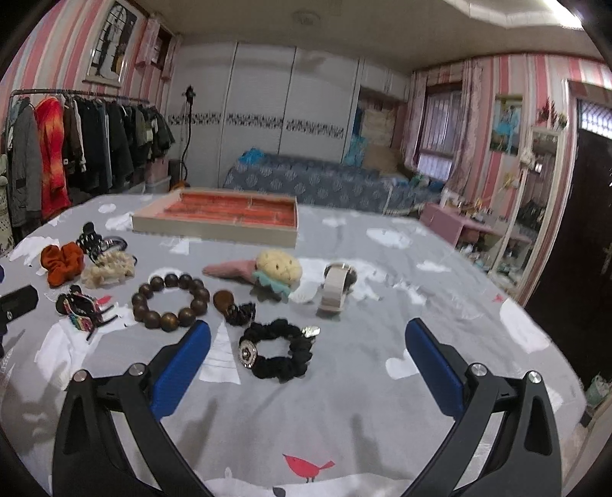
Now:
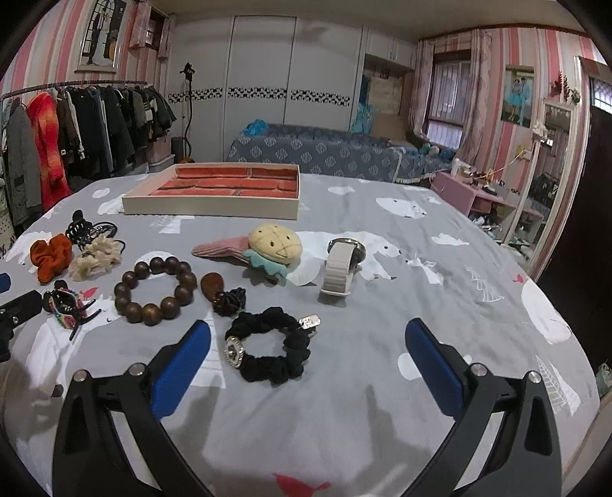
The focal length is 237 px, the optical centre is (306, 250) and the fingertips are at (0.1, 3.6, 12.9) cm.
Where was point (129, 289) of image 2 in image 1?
[146, 299]
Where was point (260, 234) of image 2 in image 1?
[266, 257]
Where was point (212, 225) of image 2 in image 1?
[218, 248]
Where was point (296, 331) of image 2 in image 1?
[300, 338]
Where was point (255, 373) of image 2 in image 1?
[266, 371]
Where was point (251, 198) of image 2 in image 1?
[253, 227]
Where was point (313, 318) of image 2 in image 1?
[314, 328]
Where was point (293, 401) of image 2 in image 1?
[297, 396]
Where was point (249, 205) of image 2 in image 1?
[251, 233]
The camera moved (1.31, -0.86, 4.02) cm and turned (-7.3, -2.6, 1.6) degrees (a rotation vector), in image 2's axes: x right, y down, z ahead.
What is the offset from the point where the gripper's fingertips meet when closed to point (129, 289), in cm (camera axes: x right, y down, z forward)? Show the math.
In image 1: (146, 299)
Lens distortion: too large to triangulate
Depth ≈ 19.3 cm
Right of the camera ≈ -18.5 cm
Down from the camera ≈ 4.0 cm
Offset = (right, down, depth) - fingertips = (-18.5, 4.0, 19.3) - (0.1, 3.6, 12.9) = (-18.6, 0.4, 6.4) cm
Between the fingers? no
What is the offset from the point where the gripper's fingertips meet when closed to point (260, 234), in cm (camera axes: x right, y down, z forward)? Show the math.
In image 1: (266, 257)
Lens distortion: small
Corrected for the turn = (266, 257) rotated by (7.3, 2.6, -1.6) degrees = (277, 228)
Parallax in x = 277 - 260 = 17 px
Pixels from centre = 277 - 306 = -29 px
Depth = (focal length · move right - pixels from centre · move ahead) / parallax = (237 · 1.31 - (-29) · 4.02) / 17 = (310.47 - (-116.58)) / 17 = 427.05 / 17 = 25.1 cm
Right of the camera ≈ -5.0 cm
Down from the camera ≈ -1.8 cm
Offset = (right, down, depth) - fingertips = (-5.0, -1.8, 25.1) - (0.1, 3.6, 12.9) = (-5.1, -5.4, 12.2) cm
Between the fingers? no
